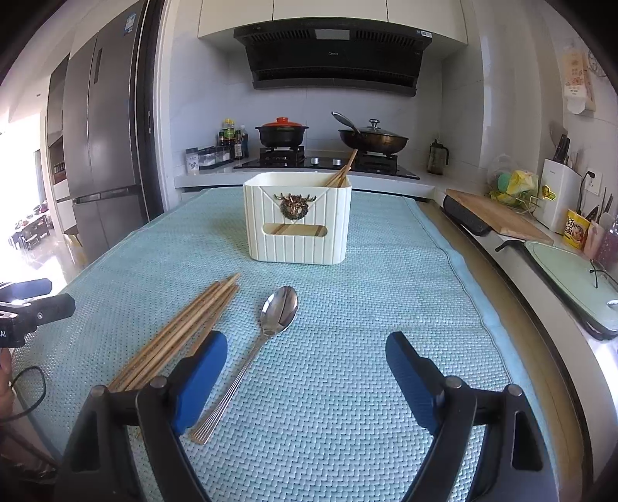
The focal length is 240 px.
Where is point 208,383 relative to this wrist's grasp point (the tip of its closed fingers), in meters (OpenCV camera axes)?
(-0.042, 0.013, -0.043)

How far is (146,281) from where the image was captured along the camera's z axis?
1.064 feet

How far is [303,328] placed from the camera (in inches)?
10.28

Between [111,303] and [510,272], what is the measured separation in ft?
2.197

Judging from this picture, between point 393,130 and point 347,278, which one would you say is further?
point 393,130

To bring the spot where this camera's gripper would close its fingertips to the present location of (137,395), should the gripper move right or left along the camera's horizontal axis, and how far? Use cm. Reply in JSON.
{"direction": "left", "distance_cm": 5.9}

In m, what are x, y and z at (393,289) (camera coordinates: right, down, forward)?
(0.127, 0.031, 0.324)

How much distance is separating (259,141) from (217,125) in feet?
0.884

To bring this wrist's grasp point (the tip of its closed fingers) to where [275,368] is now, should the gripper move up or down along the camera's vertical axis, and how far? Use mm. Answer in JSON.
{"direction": "down", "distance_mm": 61}

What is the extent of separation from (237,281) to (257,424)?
0.207 m

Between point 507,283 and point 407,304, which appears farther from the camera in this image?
point 507,283

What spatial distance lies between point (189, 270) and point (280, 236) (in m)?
0.160

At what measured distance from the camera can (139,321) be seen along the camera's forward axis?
0.821 ft

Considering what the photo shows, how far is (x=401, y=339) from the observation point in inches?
3.91

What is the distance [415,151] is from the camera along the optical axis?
112.7cm

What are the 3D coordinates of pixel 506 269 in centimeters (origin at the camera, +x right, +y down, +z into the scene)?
(37.0, 0.5, 31.9)

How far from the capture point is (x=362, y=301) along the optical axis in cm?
29.7

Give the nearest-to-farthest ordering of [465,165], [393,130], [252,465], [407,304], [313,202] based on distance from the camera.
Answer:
[252,465], [407,304], [313,202], [465,165], [393,130]

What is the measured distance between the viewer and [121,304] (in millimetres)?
272

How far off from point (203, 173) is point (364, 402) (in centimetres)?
95.0

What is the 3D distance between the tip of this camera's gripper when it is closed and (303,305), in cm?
16.3

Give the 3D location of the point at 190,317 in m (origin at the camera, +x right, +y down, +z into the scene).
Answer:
(-0.138, 0.060, 0.258)

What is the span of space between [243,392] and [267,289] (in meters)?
0.150

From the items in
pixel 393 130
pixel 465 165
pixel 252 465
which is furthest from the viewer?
pixel 393 130

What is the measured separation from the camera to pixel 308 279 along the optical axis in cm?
33.4

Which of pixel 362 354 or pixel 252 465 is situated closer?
pixel 252 465

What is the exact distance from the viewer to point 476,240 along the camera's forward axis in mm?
474
